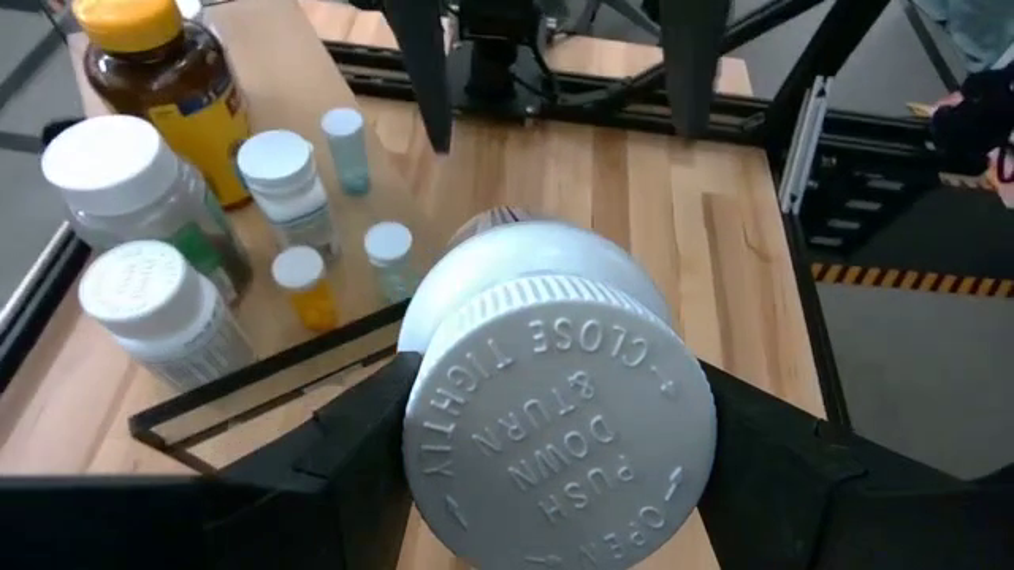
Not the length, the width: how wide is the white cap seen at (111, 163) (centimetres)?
approximately 4.9 centimeters

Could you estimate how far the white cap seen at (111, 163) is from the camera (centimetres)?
approximately 23.3 centimeters

